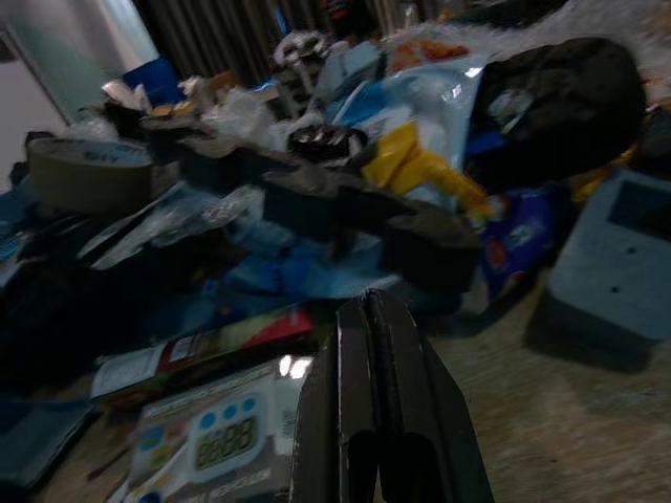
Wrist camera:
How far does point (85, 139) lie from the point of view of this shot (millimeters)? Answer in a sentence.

The distance from the camera to point (85, 139) is 342 millimeters.

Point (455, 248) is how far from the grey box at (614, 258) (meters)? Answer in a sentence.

The straight-line distance between the grey box at (614, 258) and point (455, 248) is 0.080 meters.

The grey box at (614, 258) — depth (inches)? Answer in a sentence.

The camera sees the grey box at (614, 258) at a depth of 7.2 inches.

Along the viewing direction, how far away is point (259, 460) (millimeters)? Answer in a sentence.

Looking through the camera, point (259, 460) is about 173 millimeters away.

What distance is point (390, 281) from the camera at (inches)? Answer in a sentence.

From the viewpoint of this photo, point (390, 281) is 7.5 inches away.

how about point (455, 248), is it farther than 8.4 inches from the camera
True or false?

False.

